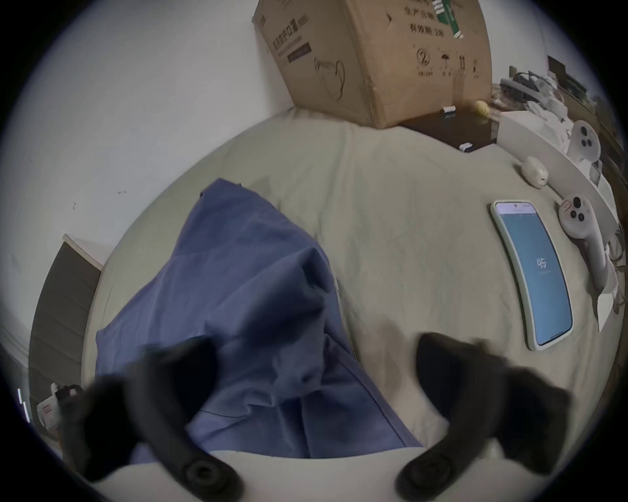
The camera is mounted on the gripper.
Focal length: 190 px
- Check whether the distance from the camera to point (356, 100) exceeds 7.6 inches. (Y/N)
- Y
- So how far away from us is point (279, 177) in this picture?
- 11.1 inches
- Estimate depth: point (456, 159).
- 7.5 inches
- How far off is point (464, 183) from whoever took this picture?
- 6.5 inches
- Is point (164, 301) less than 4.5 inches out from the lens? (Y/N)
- N
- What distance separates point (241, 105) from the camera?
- 23.5 inches
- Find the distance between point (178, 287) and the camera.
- 7.9 inches
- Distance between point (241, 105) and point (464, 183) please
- 33.6 inches
